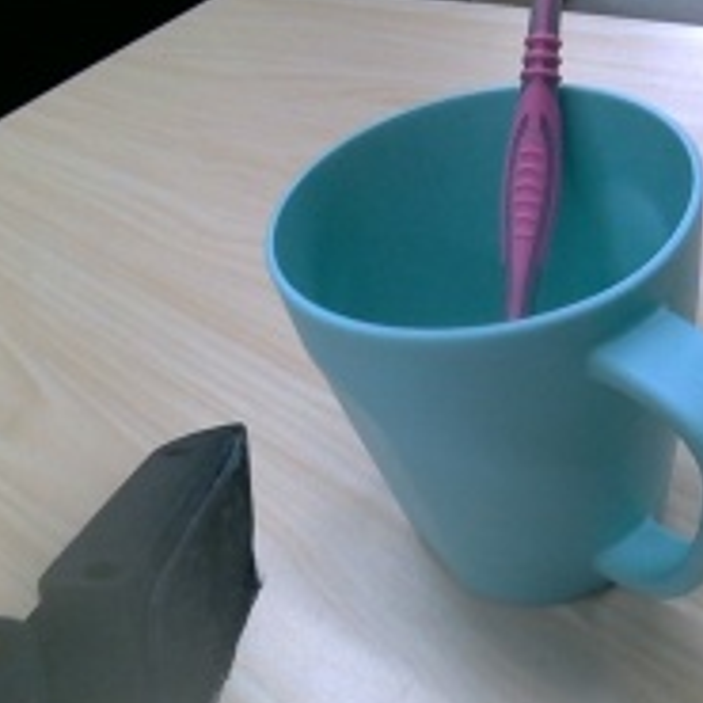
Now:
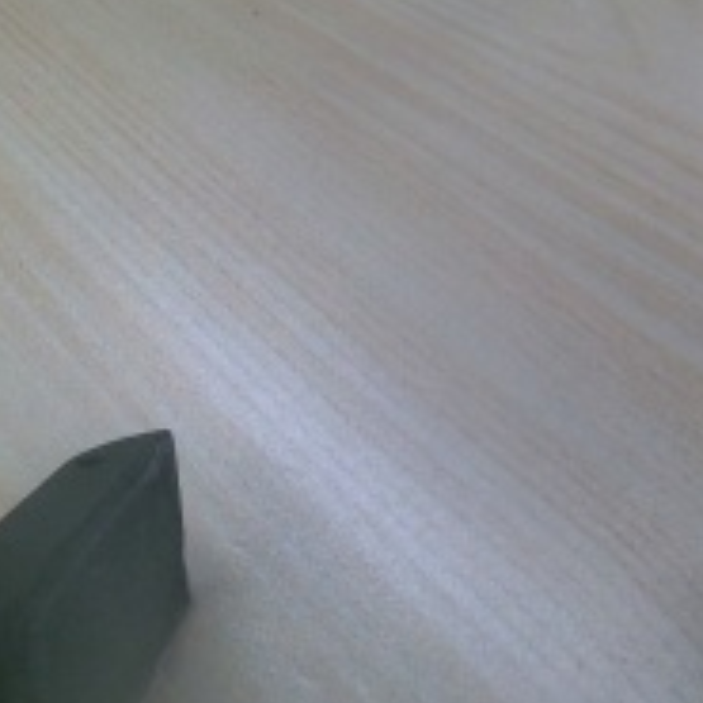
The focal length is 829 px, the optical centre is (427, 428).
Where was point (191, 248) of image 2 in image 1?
out of view
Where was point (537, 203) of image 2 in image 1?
out of view
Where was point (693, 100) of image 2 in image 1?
out of view
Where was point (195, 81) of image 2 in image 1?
out of view
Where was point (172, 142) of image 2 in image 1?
out of view
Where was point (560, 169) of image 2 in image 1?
out of view
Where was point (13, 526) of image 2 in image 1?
on the gripper
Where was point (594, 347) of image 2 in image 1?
out of view
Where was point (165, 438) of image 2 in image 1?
on the gripper
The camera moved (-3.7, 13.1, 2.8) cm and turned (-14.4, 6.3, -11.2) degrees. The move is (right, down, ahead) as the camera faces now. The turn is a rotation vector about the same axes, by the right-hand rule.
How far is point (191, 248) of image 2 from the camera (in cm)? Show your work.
Match in image 1: out of view, so can't triangulate
Depth: about 13.2 cm
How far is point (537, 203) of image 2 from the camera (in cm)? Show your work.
Match in image 1: out of view, so can't triangulate
Depth: about 13.6 cm
